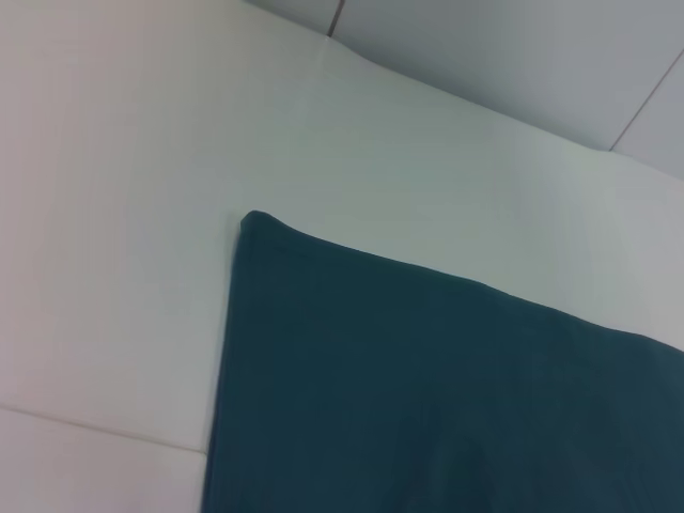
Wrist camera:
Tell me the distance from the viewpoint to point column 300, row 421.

32.1 centimetres

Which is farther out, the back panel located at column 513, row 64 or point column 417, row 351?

the back panel located at column 513, row 64

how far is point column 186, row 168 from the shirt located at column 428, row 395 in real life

22.5 centimetres

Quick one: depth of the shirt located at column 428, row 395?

36.9 centimetres

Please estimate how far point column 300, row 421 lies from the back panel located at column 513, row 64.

57.5 centimetres

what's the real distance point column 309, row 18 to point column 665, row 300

47.3 centimetres

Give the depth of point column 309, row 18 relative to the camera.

74.0 centimetres

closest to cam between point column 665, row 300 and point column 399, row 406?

point column 399, row 406

